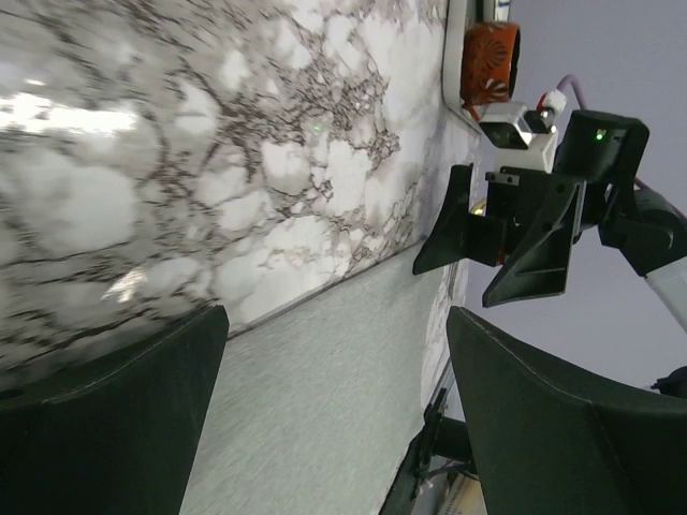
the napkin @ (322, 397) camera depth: 256 mm
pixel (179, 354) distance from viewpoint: 119 mm
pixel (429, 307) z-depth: 528 mm
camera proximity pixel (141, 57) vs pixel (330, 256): Pixel (141, 57)
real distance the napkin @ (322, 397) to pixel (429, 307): 298 mm
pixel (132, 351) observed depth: 98 mm
